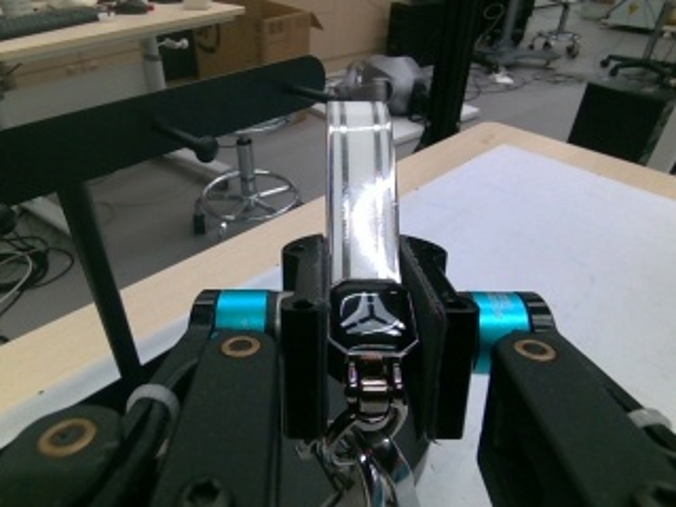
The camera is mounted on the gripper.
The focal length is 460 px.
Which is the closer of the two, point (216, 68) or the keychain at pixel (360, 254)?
keychain at pixel (360, 254)
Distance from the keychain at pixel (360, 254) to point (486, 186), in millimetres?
470
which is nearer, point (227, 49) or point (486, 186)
point (486, 186)
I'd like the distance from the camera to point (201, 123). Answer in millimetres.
185
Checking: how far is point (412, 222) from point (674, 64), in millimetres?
3741
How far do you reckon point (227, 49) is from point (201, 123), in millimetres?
2140
